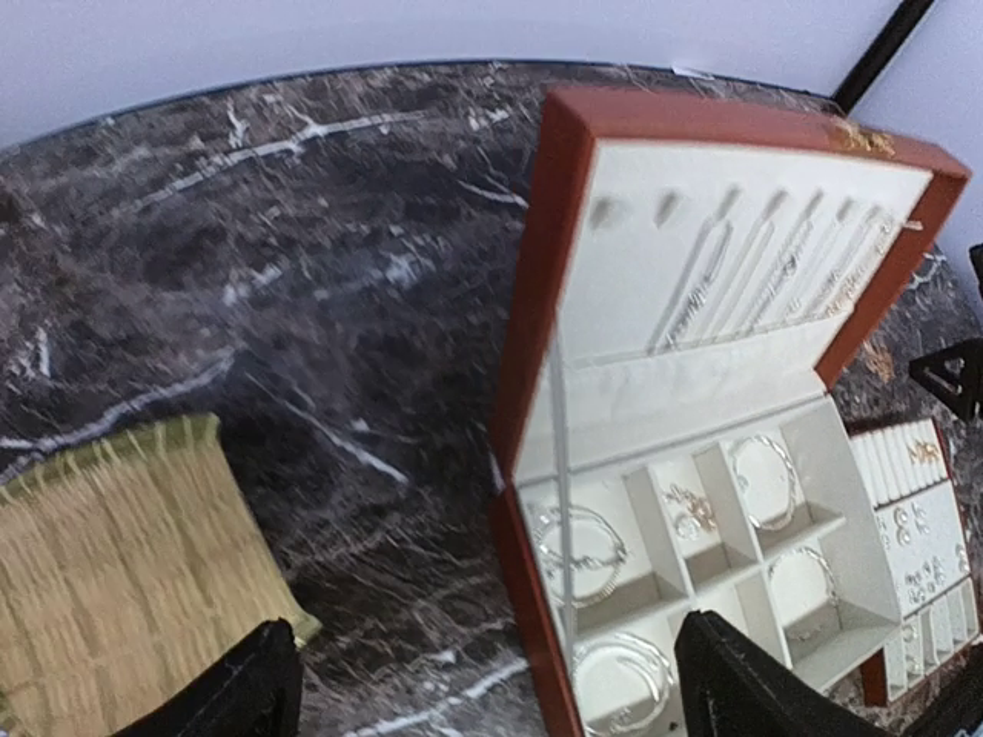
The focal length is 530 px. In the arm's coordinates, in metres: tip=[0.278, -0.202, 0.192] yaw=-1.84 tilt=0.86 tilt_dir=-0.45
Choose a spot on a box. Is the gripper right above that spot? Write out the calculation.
Box: at (718, 249)
Spot straight below the gripper: (418, 616)
Gap right in the image ≈ 0.097 m
Gap up in the image ≈ 0.129 m
Image right, in the arm's axes = (cos(yaw), sin(yaw)) = (cos(-1.84), sin(-1.84)) = (-0.266, -0.964)
Image up, in the arm's axes = (-sin(yaw), cos(yaw)) = (0.964, -0.266)
Move = gap right × image right + gap up × image up = 0.097 × (-0.266, -0.964) + 0.129 × (0.964, -0.266) = (0.099, -0.128) m
New position = tip + move = (0.278, -0.202) + (0.099, -0.128) = (0.377, -0.330) m
Distance to move = √(0.099² + (-0.128)²) = 0.162 m
Lined up (within 0.02 m)? 0.162 ≥ 0.02, so no
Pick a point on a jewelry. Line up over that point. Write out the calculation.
Jewelry: at (776, 522)
Spot straight below the gripper: (418, 616)
Gap right in the image ≈ 0.224 m
Gap up in the image ≈ 0.041 m
Image right, in the arm's axes = (cos(yaw), sin(yaw)) = (cos(-1.84), sin(-1.84)) = (-0.266, -0.964)
Image up, in the arm's axes = (-sin(yaw), cos(yaw)) = (0.964, -0.266)
Move = gap right × image right + gap up × image up = 0.224 × (-0.266, -0.964) + 0.041 × (0.964, -0.266) = (-0.020, -0.227) m
New position = tip + move = (0.278, -0.202) + (-0.020, -0.227) = (0.258, -0.429) m
Distance to move = √((-0.020)² + (-0.227)²) = 0.228 m
Already lined up (within 0.02 m)? 0.228 ≥ 0.02, so no
